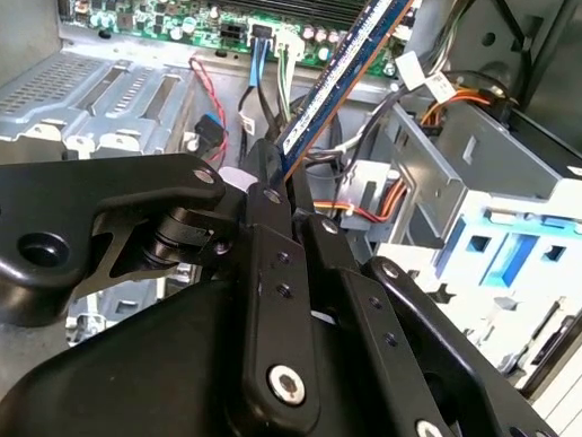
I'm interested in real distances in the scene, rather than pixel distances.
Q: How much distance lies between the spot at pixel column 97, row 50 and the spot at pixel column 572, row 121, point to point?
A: Estimated: 13.2 inches.
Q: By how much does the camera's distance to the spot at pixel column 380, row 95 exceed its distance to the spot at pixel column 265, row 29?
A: About 1.9 inches further away.
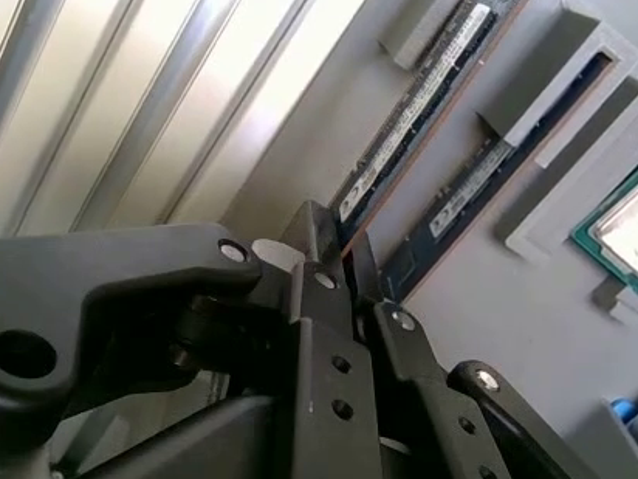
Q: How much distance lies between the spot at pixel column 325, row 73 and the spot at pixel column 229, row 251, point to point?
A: Estimated: 3.1 inches.
